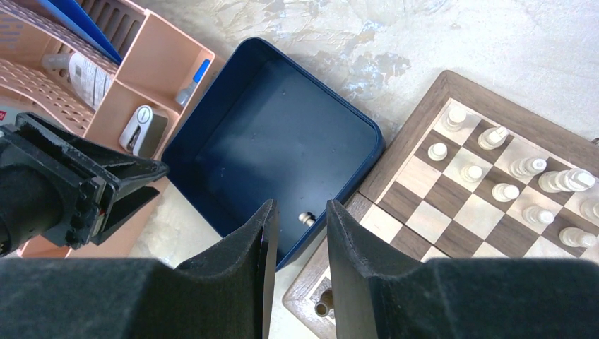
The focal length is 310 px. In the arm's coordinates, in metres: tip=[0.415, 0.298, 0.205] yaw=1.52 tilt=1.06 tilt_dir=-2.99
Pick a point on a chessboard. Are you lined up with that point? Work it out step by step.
Chessboard: pixel (433, 212)
Where the gripper would land if lowered vertically: (363, 209)
Error right in the picture ≈ 0.068 m
Error up in the picture ≈ -0.003 m
Picture right, in the arm's axes = (cos(yaw), sin(yaw)) = (cos(1.52), sin(1.52)) = (0.051, 0.999)
Picture up, in the arm's axes = (-sin(yaw), cos(yaw)) = (-0.999, 0.051)
Move = error right * picture right + error up * picture up = 0.068 * (0.051, 0.999) + (-0.003) * (-0.999, 0.051) = (0.006, 0.068) m
Goal = tip + move = (0.415, 0.298) + (0.006, 0.068) = (0.421, 0.366) m
Distance to move = sqrt(0.006^2 + 0.068^2) = 0.068 m
Lined up (within 0.02 m)? 0.068 >= 0.02, so no
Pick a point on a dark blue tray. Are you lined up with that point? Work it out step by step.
Dark blue tray: pixel (275, 141)
Where the gripper would land if lowered vertically: (363, 209)
Error right in the picture ≈ -0.099 m
Error up in the picture ≈ 0.080 m
Picture right, in the arm's axes = (cos(yaw), sin(yaw)) = (cos(1.52), sin(1.52)) = (0.051, 0.999)
Picture up, in the arm's axes = (-sin(yaw), cos(yaw)) = (-0.999, 0.051)
Move = error right * picture right + error up * picture up = -0.099 * (0.051, 0.999) + 0.080 * (-0.999, 0.051) = (-0.085, -0.095) m
Goal = tip + move = (0.415, 0.298) + (-0.085, -0.095) = (0.330, 0.203) m
Distance to move = sqrt((-0.085)^2 + (-0.095)^2) = 0.127 m
Lined up (within 0.02 m)? 0.127 >= 0.02, so no
